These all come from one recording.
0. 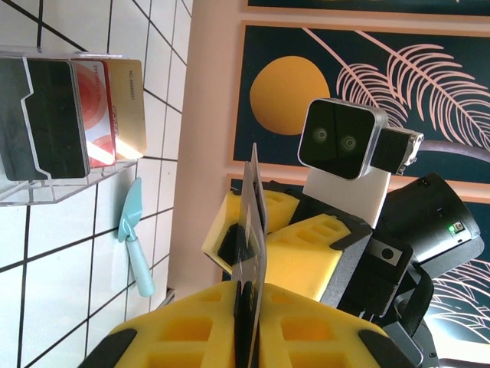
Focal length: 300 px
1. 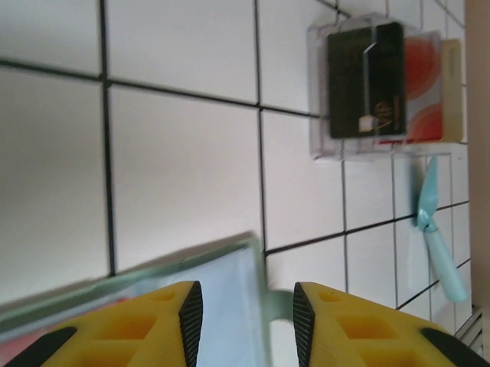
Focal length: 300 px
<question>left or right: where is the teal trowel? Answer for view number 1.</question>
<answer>right</answer>
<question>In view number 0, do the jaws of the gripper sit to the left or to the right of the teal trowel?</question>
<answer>right</answer>
